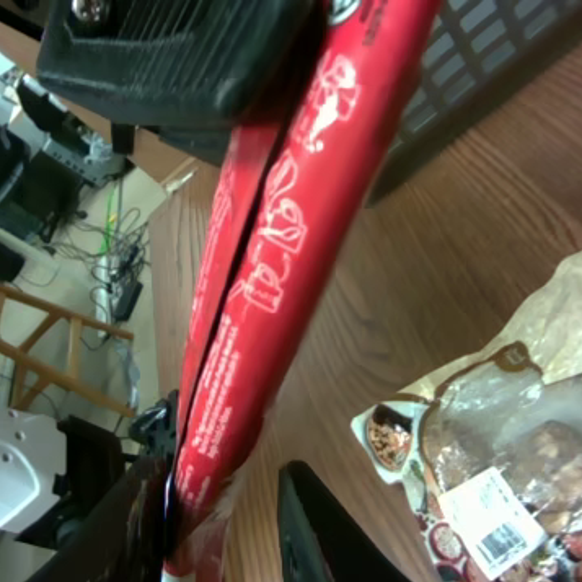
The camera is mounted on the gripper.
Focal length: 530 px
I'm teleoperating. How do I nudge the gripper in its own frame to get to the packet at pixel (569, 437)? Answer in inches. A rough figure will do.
right by 7 in, down by 5 in and forward by 6 in

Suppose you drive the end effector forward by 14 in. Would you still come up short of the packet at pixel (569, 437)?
no

